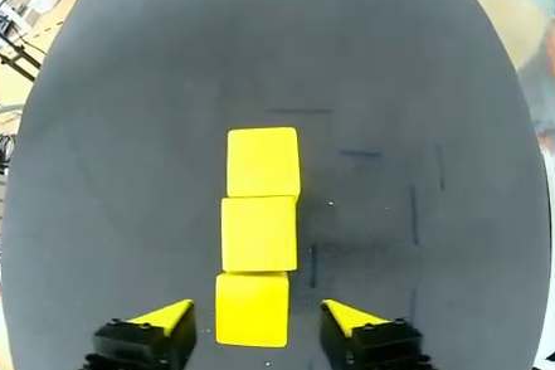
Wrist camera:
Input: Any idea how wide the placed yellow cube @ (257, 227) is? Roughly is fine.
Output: Around 3 cm.
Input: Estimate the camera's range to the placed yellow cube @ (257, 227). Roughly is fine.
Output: Around 11 cm.
